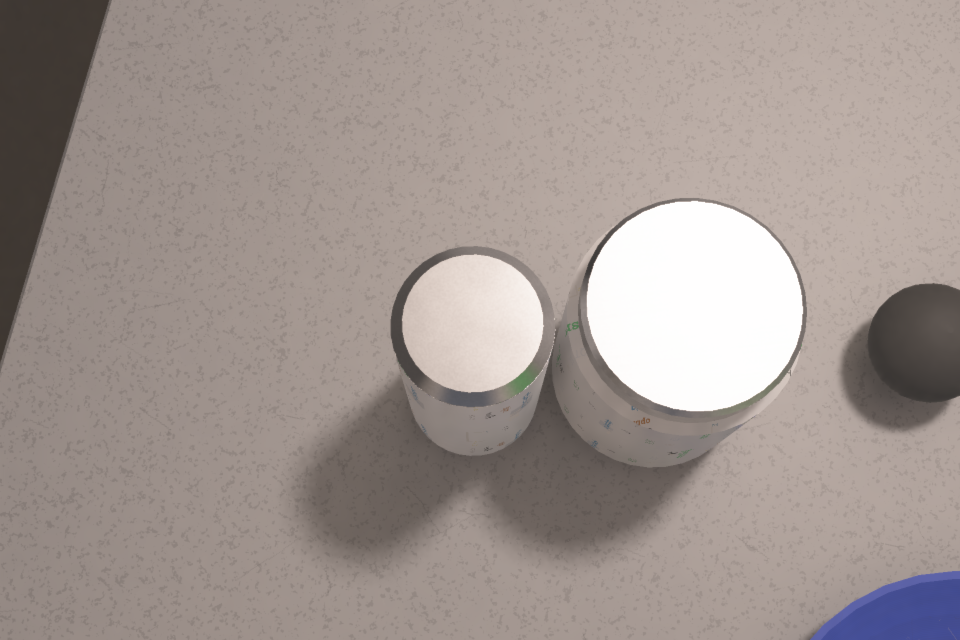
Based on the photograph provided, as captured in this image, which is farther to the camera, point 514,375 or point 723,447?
point 723,447

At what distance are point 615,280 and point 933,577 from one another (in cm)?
18.7

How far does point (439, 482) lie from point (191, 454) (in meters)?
0.103

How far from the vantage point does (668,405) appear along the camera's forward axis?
430 mm

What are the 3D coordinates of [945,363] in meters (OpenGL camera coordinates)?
(0.179, -0.017, -0.510)

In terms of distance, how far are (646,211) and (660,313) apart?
35 mm

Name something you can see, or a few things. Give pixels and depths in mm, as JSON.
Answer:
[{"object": "can", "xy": [472, 347], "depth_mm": 420}, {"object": "jar", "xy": [677, 331], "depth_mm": 436}]

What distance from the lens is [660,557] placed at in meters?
0.537

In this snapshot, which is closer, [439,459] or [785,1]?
[439,459]

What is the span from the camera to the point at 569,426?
0.549 metres

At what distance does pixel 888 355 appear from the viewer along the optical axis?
0.521 meters

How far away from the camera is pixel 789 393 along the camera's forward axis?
0.553 metres

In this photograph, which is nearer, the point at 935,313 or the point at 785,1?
the point at 935,313

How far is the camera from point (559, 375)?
20.27 inches

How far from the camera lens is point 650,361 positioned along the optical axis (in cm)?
43.4

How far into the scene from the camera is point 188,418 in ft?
1.803

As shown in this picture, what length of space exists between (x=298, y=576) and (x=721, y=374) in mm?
203

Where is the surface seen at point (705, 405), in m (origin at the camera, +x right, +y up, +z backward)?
(0.073, -0.028, -0.430)
